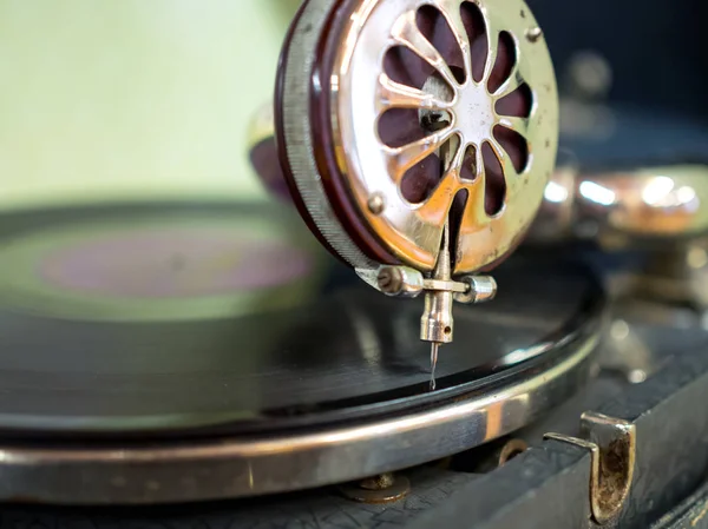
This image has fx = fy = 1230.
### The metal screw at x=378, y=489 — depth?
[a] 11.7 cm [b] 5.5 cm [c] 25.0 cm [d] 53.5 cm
c

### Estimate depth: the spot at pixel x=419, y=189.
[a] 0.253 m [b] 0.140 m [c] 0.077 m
a

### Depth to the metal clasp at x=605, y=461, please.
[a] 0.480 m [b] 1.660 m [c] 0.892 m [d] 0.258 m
d

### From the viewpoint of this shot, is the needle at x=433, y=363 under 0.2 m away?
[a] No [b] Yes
a

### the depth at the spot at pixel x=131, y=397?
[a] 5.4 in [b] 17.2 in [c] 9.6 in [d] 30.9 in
c

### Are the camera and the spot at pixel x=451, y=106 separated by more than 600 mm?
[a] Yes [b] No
b

